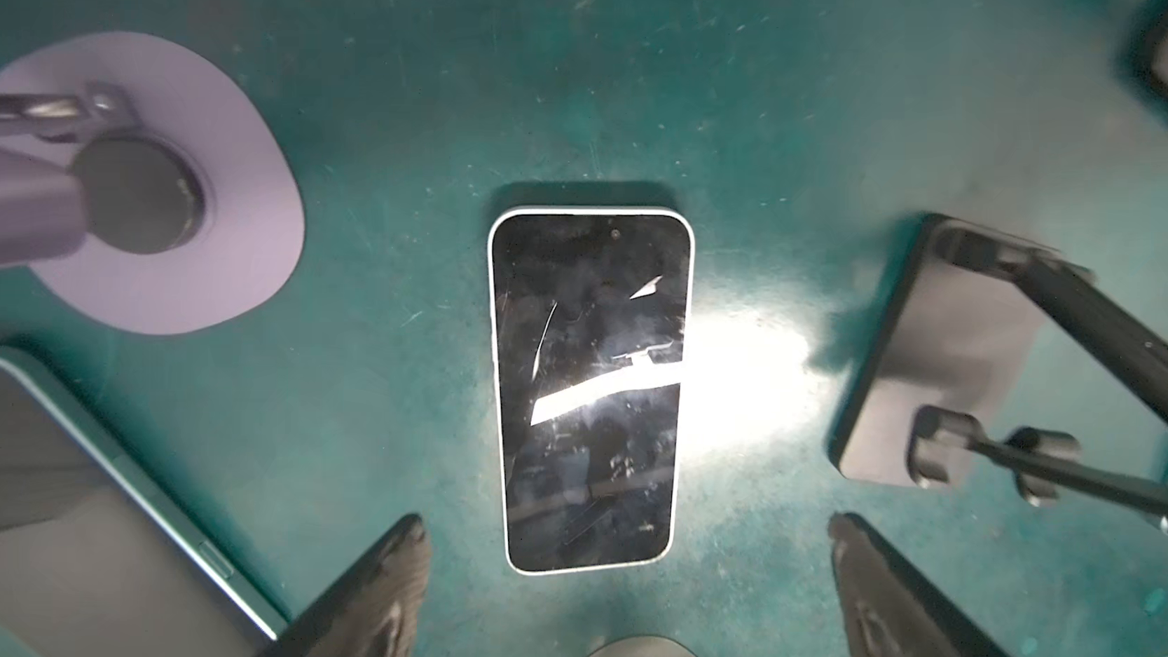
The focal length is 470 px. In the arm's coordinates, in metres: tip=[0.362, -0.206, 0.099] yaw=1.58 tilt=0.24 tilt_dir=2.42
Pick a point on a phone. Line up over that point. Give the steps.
Phone: pixel (591, 390)
Spot straight below the gripper: (585, 349)
Error right in the image ≈ 0.002 m
Error up in the image ≈ -0.016 m
Image right, in the arm's axes = (cos(yaw), sin(yaw)) = (cos(1.58), sin(1.58)) = (-0.009, 1.000)
Image up, in the arm's axes = (-sin(yaw), cos(yaw)) = (-1.000, -0.009)
Move = error right · image right + error up · image up = 0.002 · (-0.009, 1.000) + (-0.016) · (-1.000, -0.009) = (0.016, 0.002) m
New position = tip + move = (0.362, -0.206) + (0.016, 0.002) = (0.378, -0.204) m
Length of the move = √(0.016² + 0.002²) = 0.016 m
Lined up before the move (within 0.02 m)? 0.016 < 0.02, so yes
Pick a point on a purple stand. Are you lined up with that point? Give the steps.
Purple stand: pixel (146, 194)
Spot straight below the gripper: (585, 349)
Error right in the image ≈ -0.129 m
Error up in the image ≈ 0.057 m
Image right, in the arm's axes = (cos(yaw), sin(yaw)) = (cos(1.58), sin(1.58)) = (-0.009, 1.000)
Image up, in the arm's axes = (-sin(yaw), cos(yaw)) = (-1.000, -0.009)
Move = error right · image right + error up · image up = -0.129 · (-0.009, 1.000) + 0.057 · (-1.000, -0.009) = (-0.056, -0.130) m
New position = tip + move = (0.362, -0.206) + (-0.056, -0.130) = (0.306, -0.336) m
Length of the move = √((-0.056)² + (-0.130)²) = 0.142 m
Lined up (within 0.02 m)? 0.142 ≥ 0.02, so no
